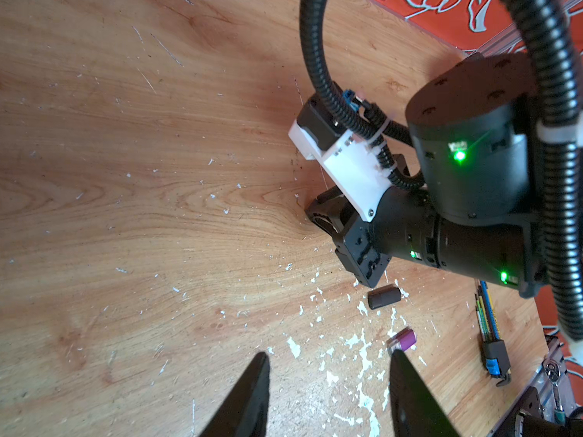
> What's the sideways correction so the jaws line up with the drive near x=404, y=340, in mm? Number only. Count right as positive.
97
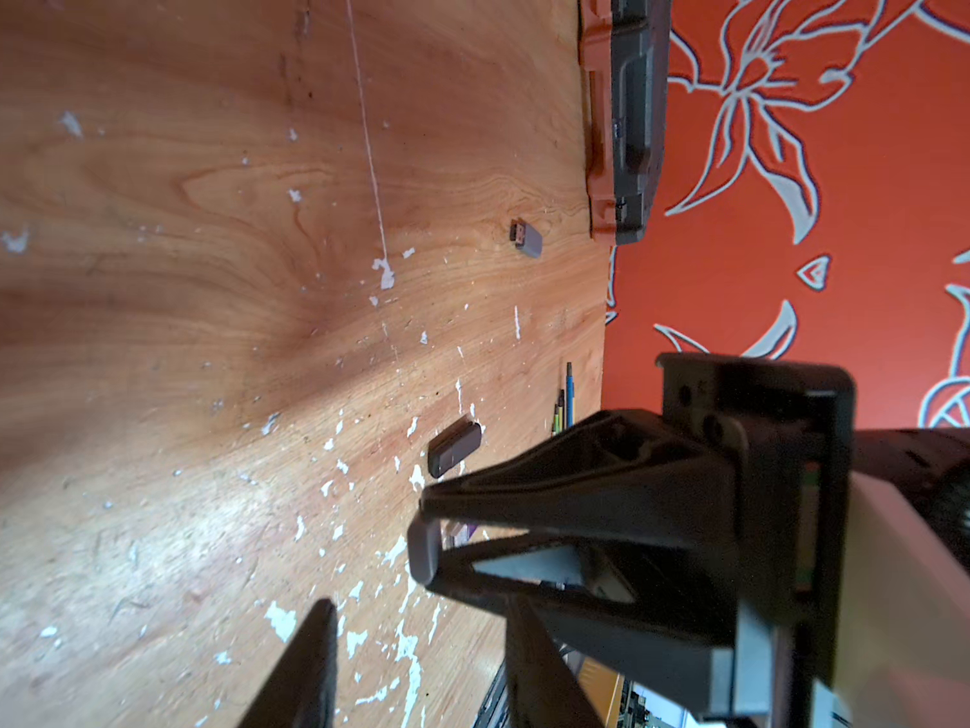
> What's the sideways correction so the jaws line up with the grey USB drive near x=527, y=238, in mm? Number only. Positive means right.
80
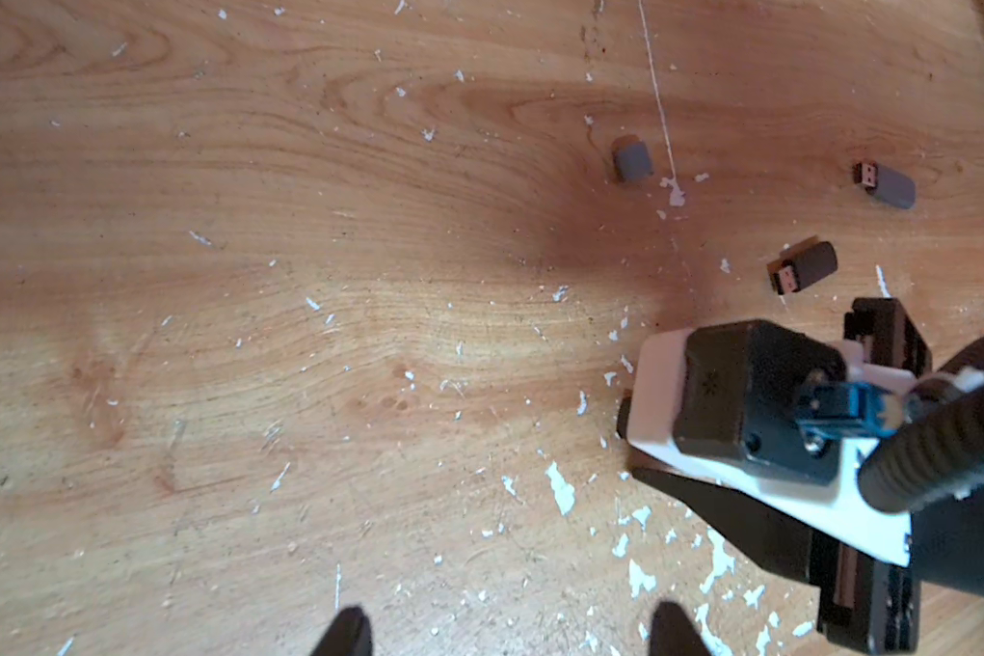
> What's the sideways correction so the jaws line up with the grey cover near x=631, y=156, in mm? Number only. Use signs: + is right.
56
